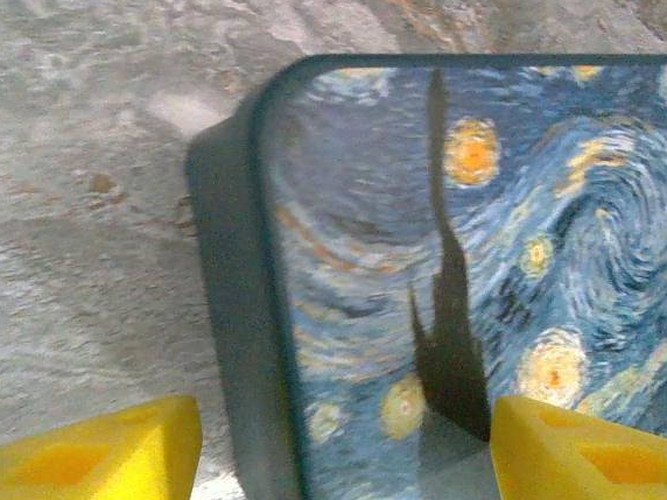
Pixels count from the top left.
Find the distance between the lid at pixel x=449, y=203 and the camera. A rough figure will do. ~8 cm
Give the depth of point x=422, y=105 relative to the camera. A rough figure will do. ~8 cm
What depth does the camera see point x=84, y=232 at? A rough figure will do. ~12 cm
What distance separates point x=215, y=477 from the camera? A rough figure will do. ~15 cm
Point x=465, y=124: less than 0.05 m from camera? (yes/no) no
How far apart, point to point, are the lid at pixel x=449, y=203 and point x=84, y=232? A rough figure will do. ~10 cm
